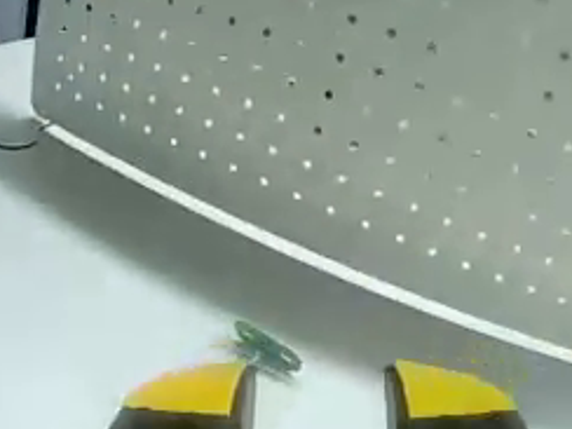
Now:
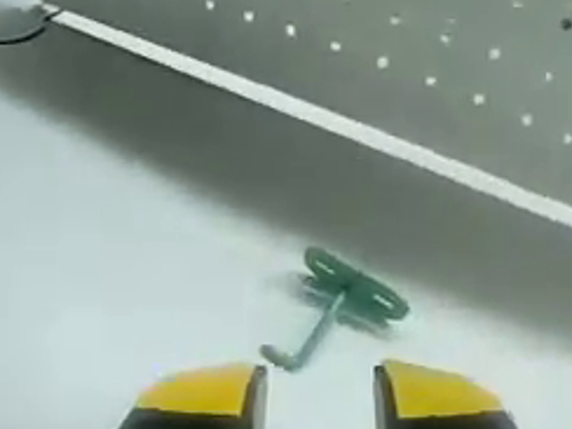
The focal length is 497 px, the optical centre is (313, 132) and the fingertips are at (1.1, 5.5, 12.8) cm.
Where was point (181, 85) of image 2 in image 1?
[151, 200]
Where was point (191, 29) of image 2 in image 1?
[159, 158]
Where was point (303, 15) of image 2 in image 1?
[247, 157]
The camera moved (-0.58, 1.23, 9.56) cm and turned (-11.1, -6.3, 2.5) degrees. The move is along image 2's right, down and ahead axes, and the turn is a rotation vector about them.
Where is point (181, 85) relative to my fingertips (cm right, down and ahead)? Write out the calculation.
Same point in image 1: (151, 200)
Lens distortion: too large to triangulate
Depth by eye: about 28.9 cm
Right of the camera: about -7.9 cm
Down from the camera: about -2.8 cm
Offset = (right, down, depth) - fingertips = (-7.9, -2.8, 28.9) - (1.1, 5.5, 12.8) = (-9.0, -8.3, 16.1) cm
If I closed now, would that point be between the fingertips? no
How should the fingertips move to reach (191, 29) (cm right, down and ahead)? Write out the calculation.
Same point in image 1: (159, 158)
Lens distortion: too large to triangulate
Depth by eye: about 28.4 cm
Right of the camera: about -7.2 cm
Down from the camera: about -6.1 cm
Offset = (right, down, depth) - fingertips = (-7.2, -6.1, 28.4) - (1.1, 5.5, 12.8) = (-8.3, -11.6, 15.6) cm
If I closed now, would that point be between the fingertips? no
